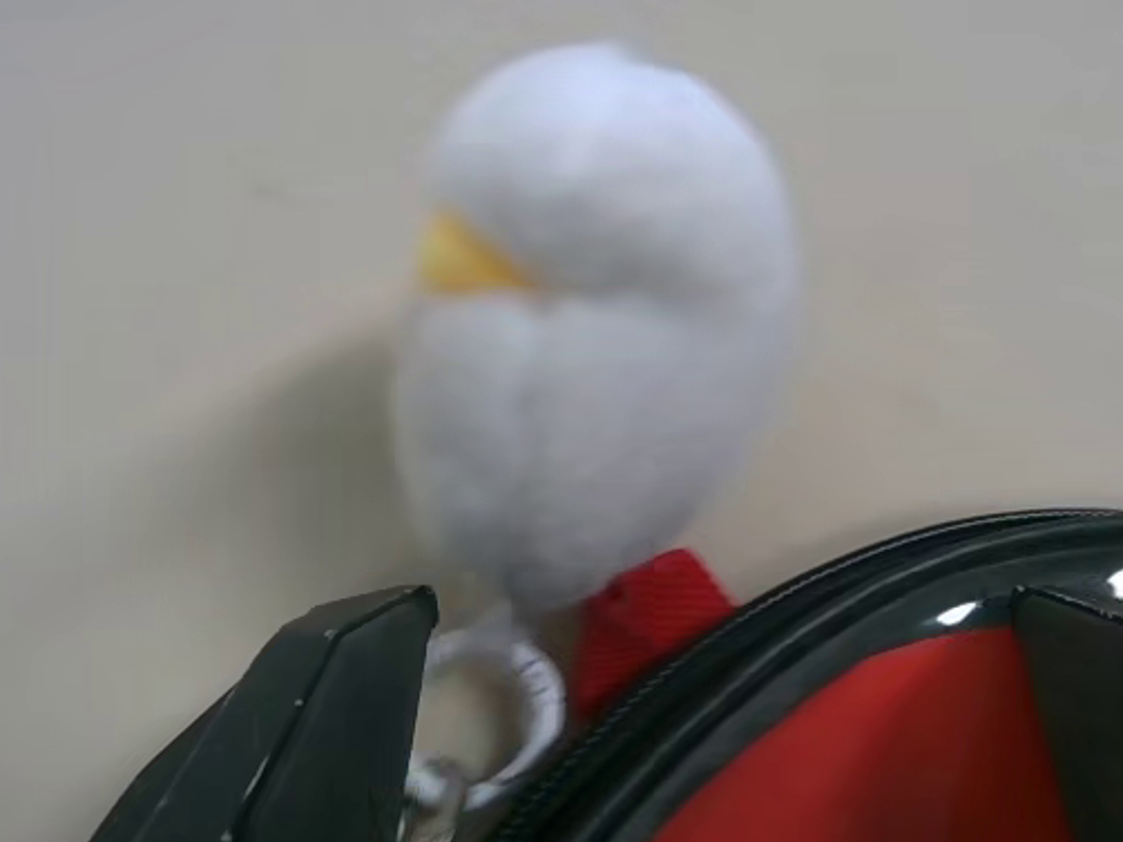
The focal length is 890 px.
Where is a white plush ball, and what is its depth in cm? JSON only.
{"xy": [599, 313], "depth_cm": 8.4}
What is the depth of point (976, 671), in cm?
10.7
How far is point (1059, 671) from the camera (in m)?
0.09
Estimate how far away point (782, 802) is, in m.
0.10
